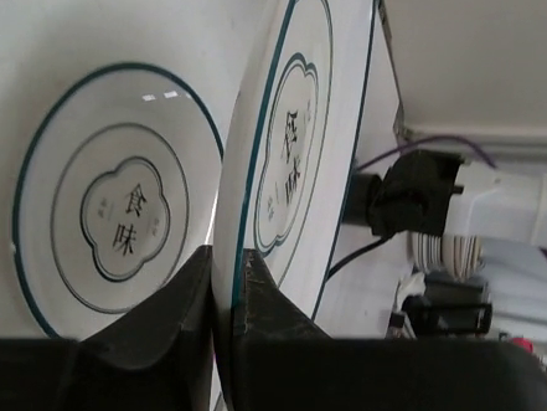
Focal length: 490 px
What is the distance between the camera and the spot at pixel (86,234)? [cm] Approx. 27.7 centimetres.
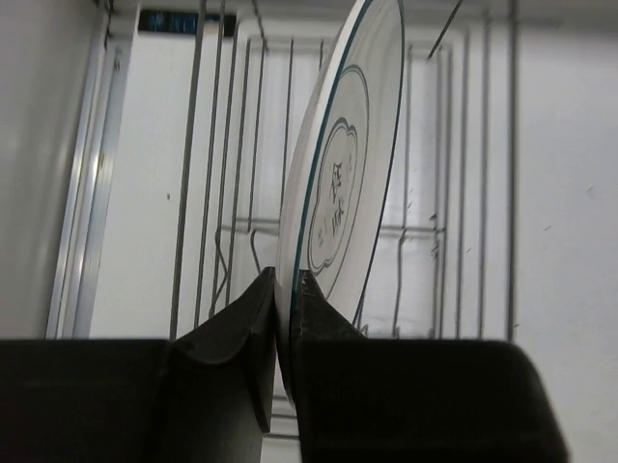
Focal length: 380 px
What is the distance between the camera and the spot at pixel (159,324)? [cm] Approx. 39.3 centimetres.
